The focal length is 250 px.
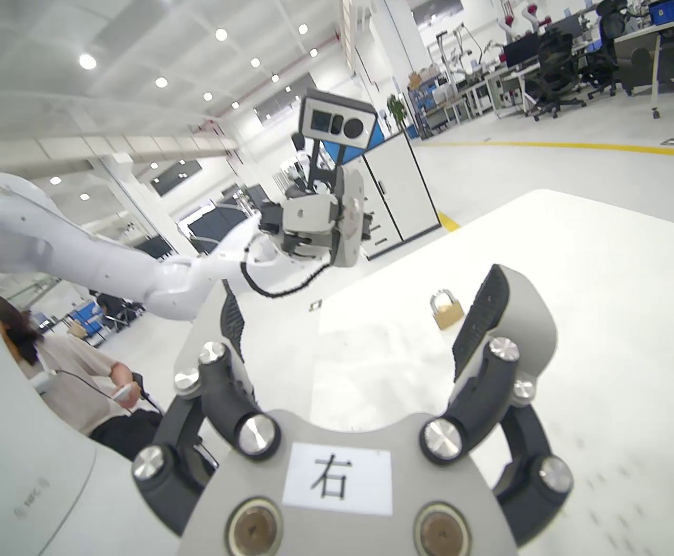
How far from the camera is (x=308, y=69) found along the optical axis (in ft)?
18.817

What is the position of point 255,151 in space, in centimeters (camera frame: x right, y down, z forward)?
(-214.8, -278.6, 602.6)

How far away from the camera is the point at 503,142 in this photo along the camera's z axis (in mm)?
3486

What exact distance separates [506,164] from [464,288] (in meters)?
3.093

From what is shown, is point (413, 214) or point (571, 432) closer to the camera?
point (571, 432)

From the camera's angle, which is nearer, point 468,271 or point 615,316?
point 615,316

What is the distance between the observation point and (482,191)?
8.309ft

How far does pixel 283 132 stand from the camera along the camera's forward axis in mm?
5930

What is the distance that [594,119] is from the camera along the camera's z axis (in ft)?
8.441

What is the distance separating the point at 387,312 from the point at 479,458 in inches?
11.17

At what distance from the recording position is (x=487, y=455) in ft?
0.746

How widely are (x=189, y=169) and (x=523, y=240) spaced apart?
720.1cm

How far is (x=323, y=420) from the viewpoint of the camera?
366mm

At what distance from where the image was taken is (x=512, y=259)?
16.74 inches

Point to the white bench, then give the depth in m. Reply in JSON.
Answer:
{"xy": [579, 253], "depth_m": 0.359}

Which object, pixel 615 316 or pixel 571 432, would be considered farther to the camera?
pixel 615 316

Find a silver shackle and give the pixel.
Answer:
(434, 303)

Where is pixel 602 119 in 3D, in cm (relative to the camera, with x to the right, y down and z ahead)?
(273.6, -154.9, 245.1)

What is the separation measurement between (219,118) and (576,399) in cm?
791.9
